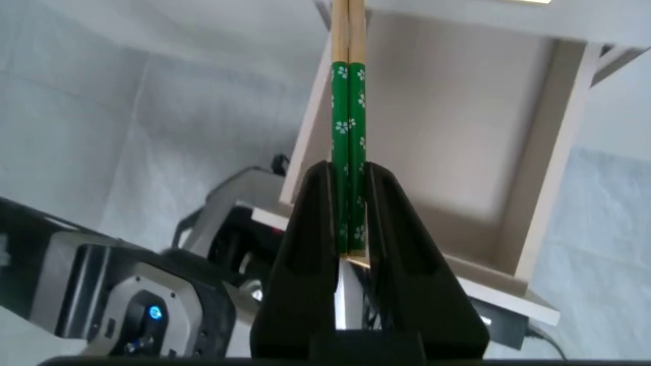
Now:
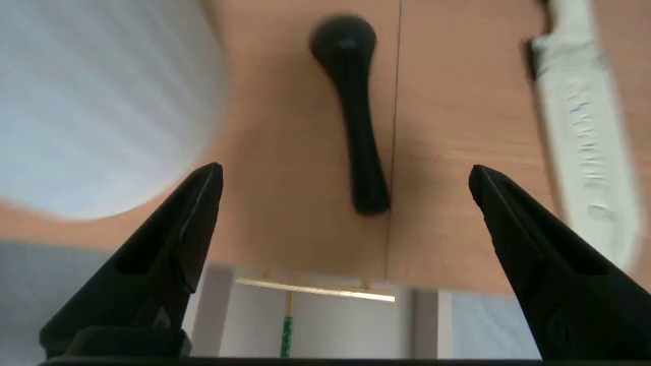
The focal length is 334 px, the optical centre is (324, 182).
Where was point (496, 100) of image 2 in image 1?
out of view
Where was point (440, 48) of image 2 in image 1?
out of view
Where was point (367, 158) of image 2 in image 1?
out of view
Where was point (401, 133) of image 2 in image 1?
out of view
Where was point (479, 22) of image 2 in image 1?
out of view
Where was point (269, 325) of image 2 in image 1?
[380, 112]
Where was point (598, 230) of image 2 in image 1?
out of view
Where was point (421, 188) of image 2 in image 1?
out of view
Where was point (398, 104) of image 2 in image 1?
out of view
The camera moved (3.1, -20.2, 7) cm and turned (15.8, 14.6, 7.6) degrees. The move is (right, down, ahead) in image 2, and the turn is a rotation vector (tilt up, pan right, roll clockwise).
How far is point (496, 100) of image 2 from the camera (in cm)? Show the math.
In image 1: out of view, so can't triangulate
Depth by eye ≈ 22.4 cm
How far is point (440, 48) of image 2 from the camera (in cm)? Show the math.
In image 1: out of view, so can't triangulate
Depth by eye ≈ 24.3 cm
